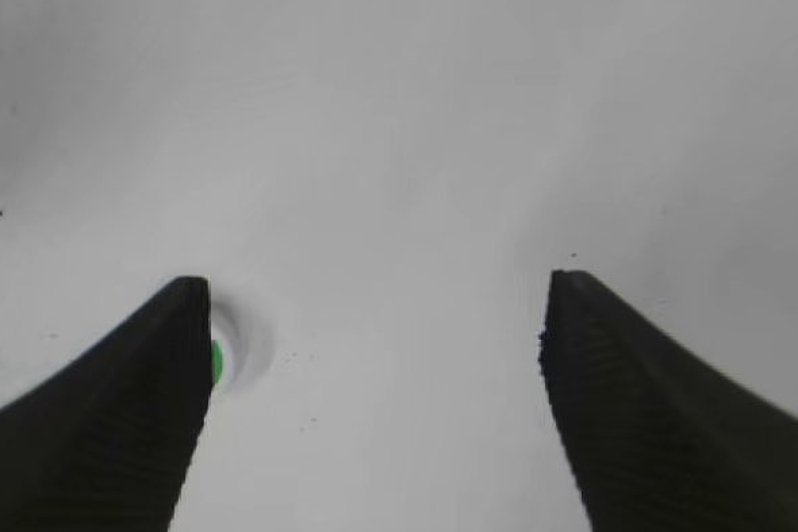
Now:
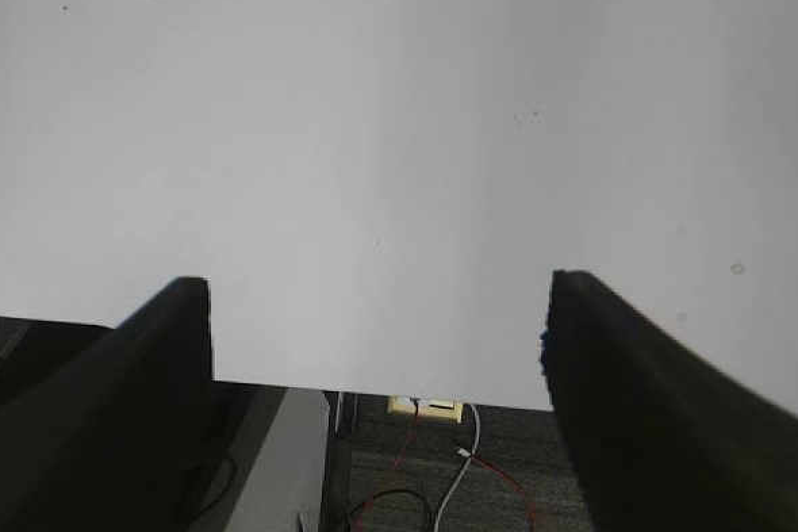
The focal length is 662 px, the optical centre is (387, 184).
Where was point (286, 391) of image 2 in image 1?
out of view
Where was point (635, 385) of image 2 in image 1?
on the gripper
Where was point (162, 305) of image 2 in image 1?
on the gripper
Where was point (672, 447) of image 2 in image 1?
on the gripper
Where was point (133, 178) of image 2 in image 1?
out of view
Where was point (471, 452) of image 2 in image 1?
out of view
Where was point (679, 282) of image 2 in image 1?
out of view
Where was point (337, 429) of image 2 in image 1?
out of view
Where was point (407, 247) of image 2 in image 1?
out of view
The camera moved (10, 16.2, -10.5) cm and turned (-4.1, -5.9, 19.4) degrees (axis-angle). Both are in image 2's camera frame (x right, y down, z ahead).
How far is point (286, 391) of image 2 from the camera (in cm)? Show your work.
Same point in image 1: out of view, so can't triangulate
Depth ~ 83.4 cm
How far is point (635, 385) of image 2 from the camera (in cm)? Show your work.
Same point in image 1: it moves with the camera, so can't triangulate
Depth ~ 8.5 cm
